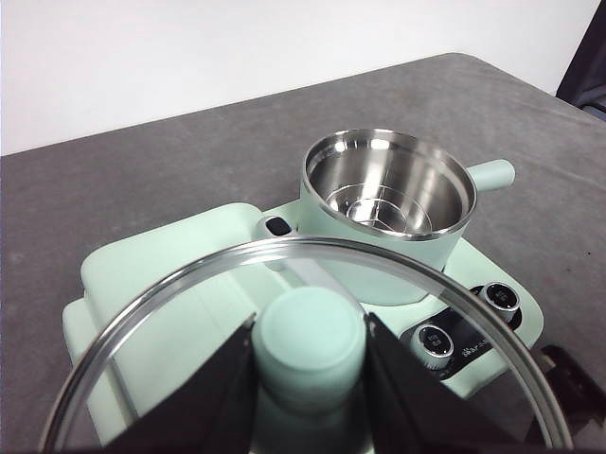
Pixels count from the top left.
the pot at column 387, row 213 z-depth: 45 cm
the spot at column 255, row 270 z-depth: 36 cm
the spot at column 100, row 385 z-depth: 30 cm
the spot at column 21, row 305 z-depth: 41 cm
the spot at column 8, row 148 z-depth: 58 cm
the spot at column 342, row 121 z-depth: 73 cm
